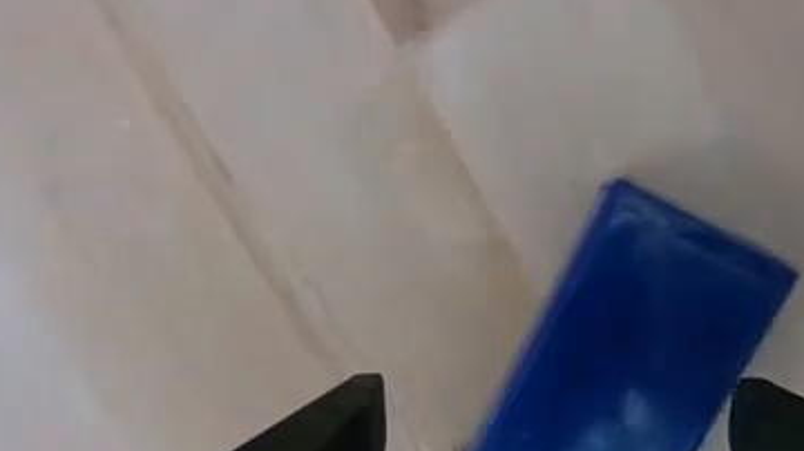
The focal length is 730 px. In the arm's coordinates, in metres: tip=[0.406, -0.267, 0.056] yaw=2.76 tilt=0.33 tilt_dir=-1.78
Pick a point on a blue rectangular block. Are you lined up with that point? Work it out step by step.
Blue rectangular block: at (624, 371)
Spot straight below the gripper: (555, 402)
Gap right in the image ≈ 0.012 m
Gap up in the image ≈ 0.006 m
Image right, in the arm's axes = (cos(yaw), sin(yaw)) = (cos(2.76), sin(2.76)) = (-0.928, 0.372)
Image up, in the arm's axes = (-sin(yaw), cos(yaw)) = (-0.372, -0.928)
Move = gap right · image right + gap up · image up = 0.012 · (-0.928, 0.372) + 0.006 · (-0.372, -0.928) = (-0.013, -0.001) m
Goal = tip + move = (0.406, -0.267) + (-0.013, -0.001) = (0.393, -0.268) m
Length of the move = √((-0.013)² + (-0.001)²) = 0.013 m
Lined up (within 0.02 m)? 0.013 < 0.02, so yes
